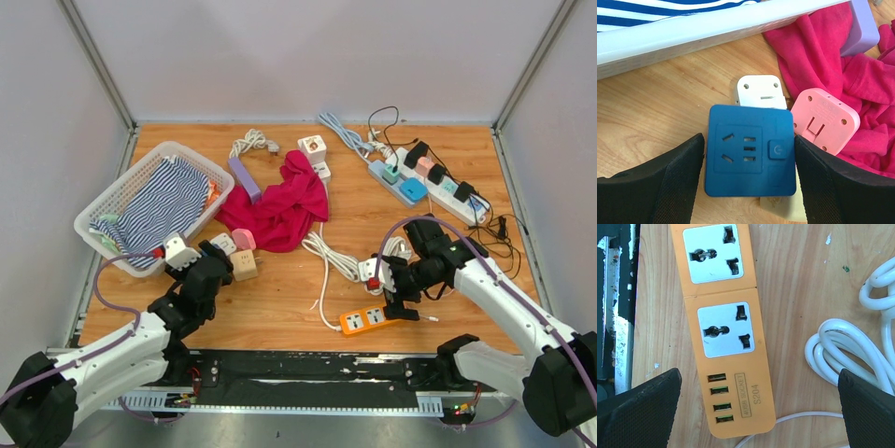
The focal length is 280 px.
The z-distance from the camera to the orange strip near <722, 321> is 0.181 meters.
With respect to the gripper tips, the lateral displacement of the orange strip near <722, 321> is 0.026 meters to the left.
